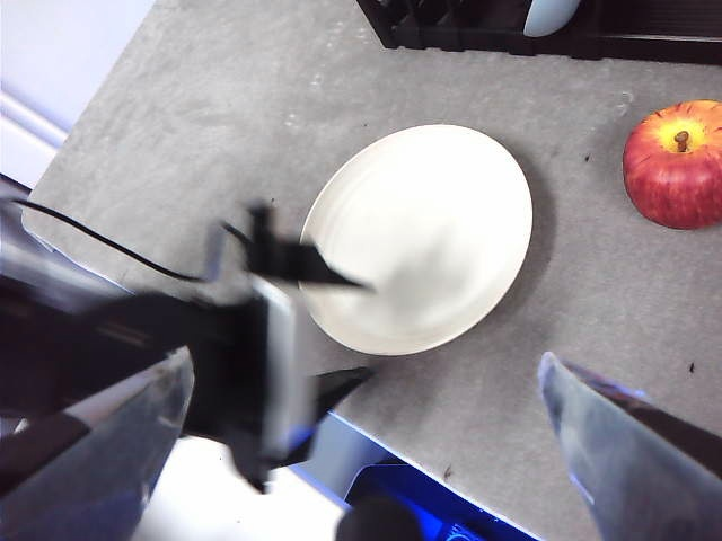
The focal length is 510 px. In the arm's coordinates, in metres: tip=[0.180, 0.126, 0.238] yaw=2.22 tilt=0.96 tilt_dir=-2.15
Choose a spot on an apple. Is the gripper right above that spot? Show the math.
Apple: at (677, 165)
Spot straight below the gripper: (527, 477)
Error right in the image: about 0.116 m
Error up in the image: about 0.152 m
Image right, in the arm's axes = (cos(yaw), sin(yaw)) = (cos(2.22), sin(2.22)) = (-0.605, 0.797)
Image up, in the arm's axes = (-sin(yaw), cos(yaw)) = (-0.797, -0.605)
Move = error right * image right + error up * image up = 0.116 * (-0.605, 0.797) + 0.152 * (-0.797, -0.605) = (-0.191, 0.000) m
Goal = tip + move = (0.180, 0.126) + (-0.191, 0.000) = (-0.011, 0.126) m
Distance to move = sqrt((-0.191)^2 + 0.000^2) = 0.191 m
Lined up (within 0.02 m)? 0.191 >= 0.02, so no
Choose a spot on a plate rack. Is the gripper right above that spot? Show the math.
Plate rack: at (485, 28)
Spot straight below the gripper: (527, 477)
Error right in the image: about 0.021 m (as if seen from straight overhead; perspective puts the point's pixel left of the landing spot)
Error up in the image: about 0.362 m
Image right, in the arm's axes = (cos(yaw), sin(yaw)) = (cos(2.22), sin(2.22)) = (-0.605, 0.797)
Image up, in the arm's axes = (-sin(yaw), cos(yaw)) = (-0.797, -0.605)
Move = error right * image right + error up * image up = 0.021 * (-0.605, 0.797) + 0.362 * (-0.797, -0.605) = (-0.301, -0.202) m
Goal = tip + move = (0.180, 0.126) + (-0.301, -0.202) = (-0.121, -0.076) m
Distance to move = sqrt((-0.301)^2 + (-0.202)^2) = 0.362 m
Lined up (within 0.02 m)? 0.362 >= 0.02, so no
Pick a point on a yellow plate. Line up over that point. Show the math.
Yellow plate: at (430, 227)
Spot straight below the gripper: (527, 477)
Error right in the image: about -0.050 m
Error up in the image: about 0.196 m
Image right, in the arm's axes = (cos(yaw), sin(yaw)) = (cos(2.22), sin(2.22)) = (-0.605, 0.797)
Image up, in the arm's axes = (-sin(yaw), cos(yaw)) = (-0.797, -0.605)
Move = error right * image right + error up * image up = -0.050 * (-0.605, 0.797) + 0.196 * (-0.797, -0.605) = (-0.126, -0.158) m
Goal = tip + move = (0.180, 0.126) + (-0.126, -0.158) = (0.054, -0.032) m
Distance to move = sqrt((-0.126)^2 + (-0.158)^2) = 0.202 m
Lined up before the move (within 0.02 m)? 0.202 >= 0.02, so no
